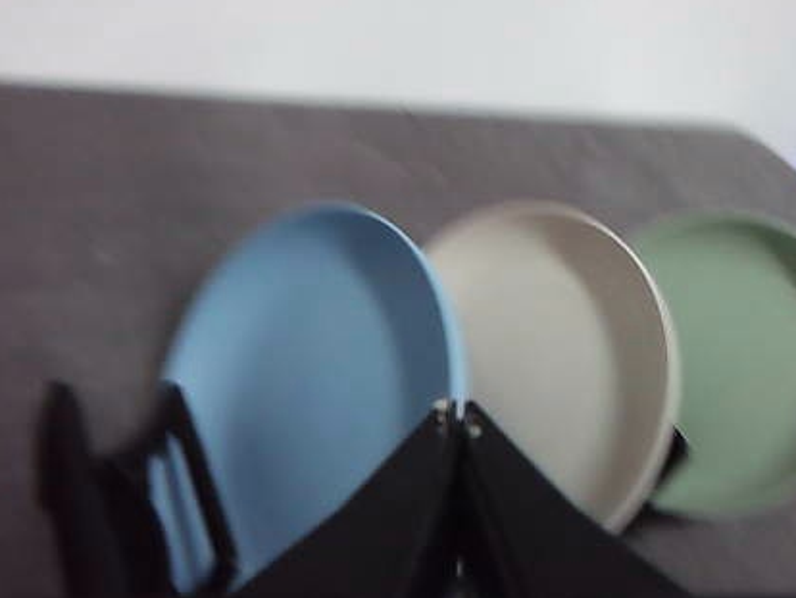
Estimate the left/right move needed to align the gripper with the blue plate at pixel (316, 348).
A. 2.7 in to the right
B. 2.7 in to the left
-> B.
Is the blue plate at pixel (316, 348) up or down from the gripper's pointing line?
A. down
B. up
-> A.
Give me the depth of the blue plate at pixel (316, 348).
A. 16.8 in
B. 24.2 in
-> A.
